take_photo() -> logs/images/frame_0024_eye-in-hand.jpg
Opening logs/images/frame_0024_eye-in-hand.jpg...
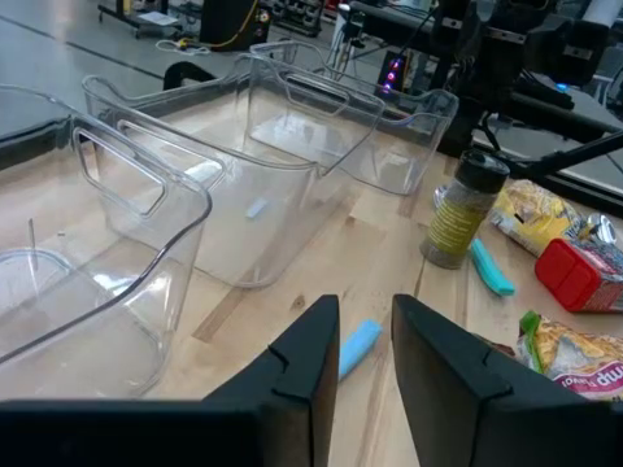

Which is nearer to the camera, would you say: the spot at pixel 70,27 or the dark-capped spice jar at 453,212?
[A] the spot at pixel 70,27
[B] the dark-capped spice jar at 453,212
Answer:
B
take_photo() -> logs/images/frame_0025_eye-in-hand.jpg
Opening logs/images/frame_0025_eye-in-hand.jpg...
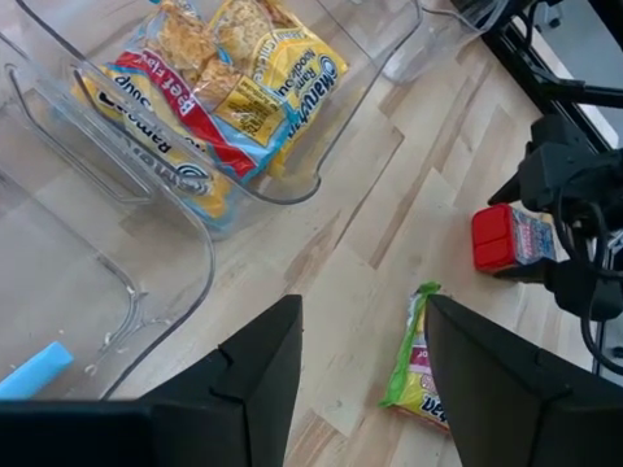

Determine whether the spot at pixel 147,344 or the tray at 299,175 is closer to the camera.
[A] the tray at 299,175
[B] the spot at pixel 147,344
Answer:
B
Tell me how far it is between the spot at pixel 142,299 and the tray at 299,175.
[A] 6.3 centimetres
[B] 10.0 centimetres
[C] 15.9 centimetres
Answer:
C
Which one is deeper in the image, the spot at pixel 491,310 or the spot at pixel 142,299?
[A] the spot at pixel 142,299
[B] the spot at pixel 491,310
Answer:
B
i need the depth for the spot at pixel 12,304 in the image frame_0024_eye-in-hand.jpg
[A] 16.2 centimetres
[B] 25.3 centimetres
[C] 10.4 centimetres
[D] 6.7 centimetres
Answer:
B
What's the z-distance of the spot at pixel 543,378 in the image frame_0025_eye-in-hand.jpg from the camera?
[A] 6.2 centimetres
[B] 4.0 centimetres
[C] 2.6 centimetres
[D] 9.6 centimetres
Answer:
A
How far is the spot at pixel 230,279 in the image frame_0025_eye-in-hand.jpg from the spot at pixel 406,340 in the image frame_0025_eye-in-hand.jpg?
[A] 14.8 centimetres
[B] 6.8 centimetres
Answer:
A
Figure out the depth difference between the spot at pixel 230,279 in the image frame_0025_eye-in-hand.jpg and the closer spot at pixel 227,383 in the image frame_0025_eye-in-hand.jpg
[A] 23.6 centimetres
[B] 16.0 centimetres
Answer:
A
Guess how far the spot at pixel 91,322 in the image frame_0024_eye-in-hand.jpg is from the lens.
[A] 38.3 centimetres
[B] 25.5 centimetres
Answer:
B
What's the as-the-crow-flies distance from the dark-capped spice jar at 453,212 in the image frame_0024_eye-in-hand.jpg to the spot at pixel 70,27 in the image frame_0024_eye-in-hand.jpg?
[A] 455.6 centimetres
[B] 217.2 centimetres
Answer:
A
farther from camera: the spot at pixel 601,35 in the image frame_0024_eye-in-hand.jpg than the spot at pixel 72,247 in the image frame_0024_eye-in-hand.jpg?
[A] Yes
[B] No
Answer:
A
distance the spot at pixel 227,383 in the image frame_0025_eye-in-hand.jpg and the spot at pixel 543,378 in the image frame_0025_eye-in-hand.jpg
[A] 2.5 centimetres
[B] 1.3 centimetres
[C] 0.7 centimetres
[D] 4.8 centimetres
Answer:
D
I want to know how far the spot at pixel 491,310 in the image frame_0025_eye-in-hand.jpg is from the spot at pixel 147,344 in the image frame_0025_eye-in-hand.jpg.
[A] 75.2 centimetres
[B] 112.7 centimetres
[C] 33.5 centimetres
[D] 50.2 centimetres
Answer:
C
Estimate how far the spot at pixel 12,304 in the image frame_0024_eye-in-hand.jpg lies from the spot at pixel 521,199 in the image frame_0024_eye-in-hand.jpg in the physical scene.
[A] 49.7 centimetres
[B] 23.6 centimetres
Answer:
A
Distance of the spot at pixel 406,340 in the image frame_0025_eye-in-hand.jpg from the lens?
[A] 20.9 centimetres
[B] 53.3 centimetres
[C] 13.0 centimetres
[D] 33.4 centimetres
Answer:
D
